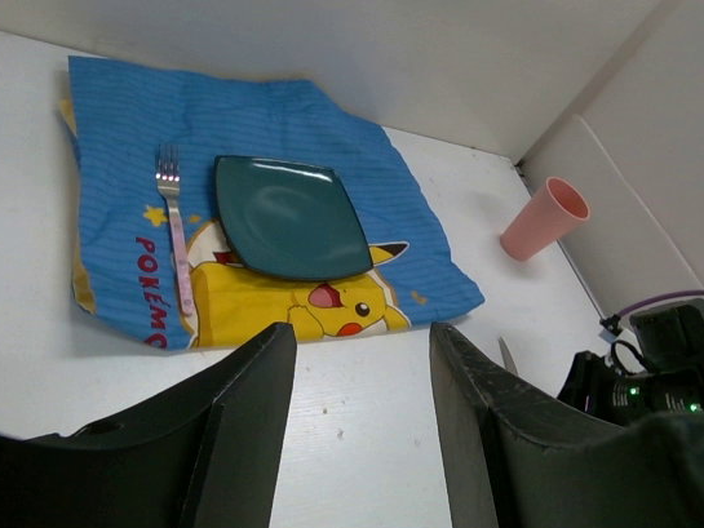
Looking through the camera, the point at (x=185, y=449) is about 2.7 inches away.
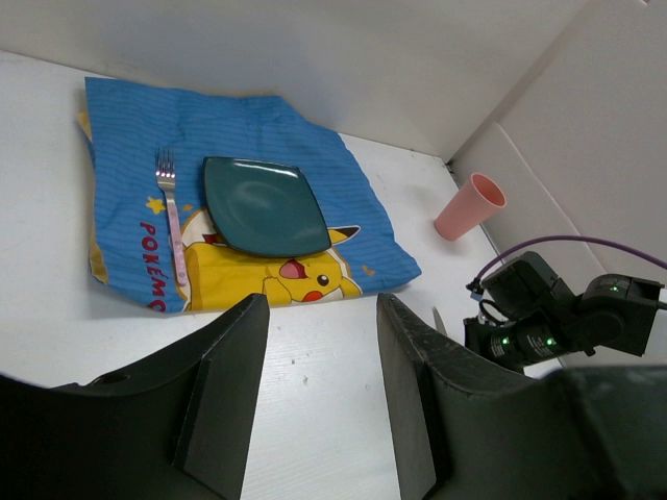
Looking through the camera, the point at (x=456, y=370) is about 3.0 inches away.
